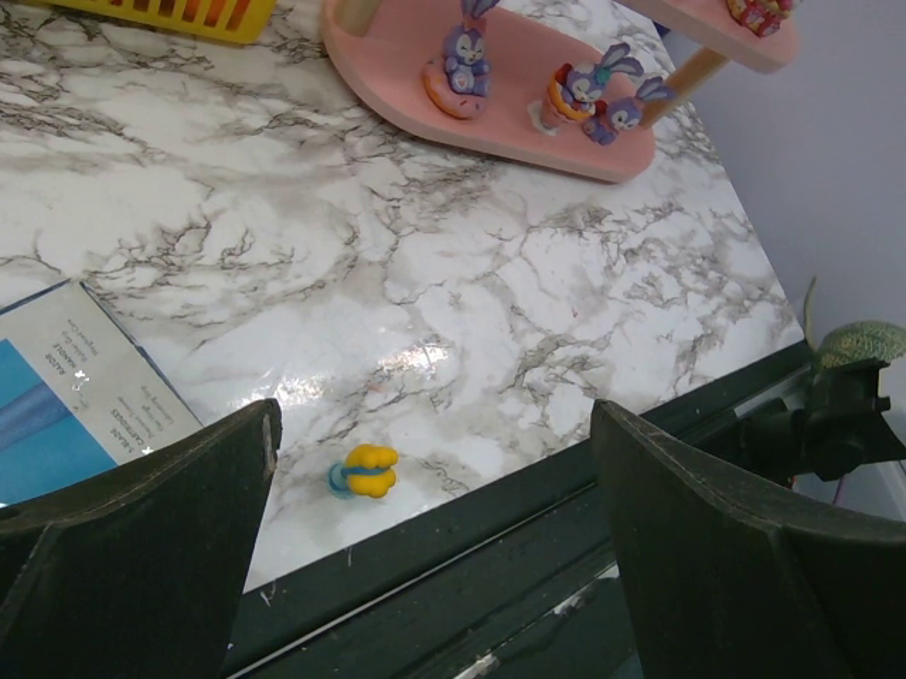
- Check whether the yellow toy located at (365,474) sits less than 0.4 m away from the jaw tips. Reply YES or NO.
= YES
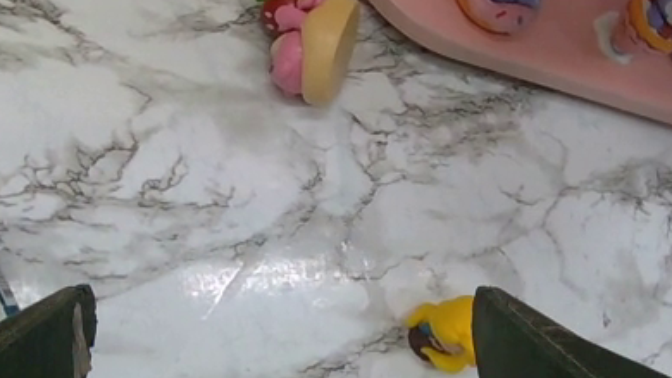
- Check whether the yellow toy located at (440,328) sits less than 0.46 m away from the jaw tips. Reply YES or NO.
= YES
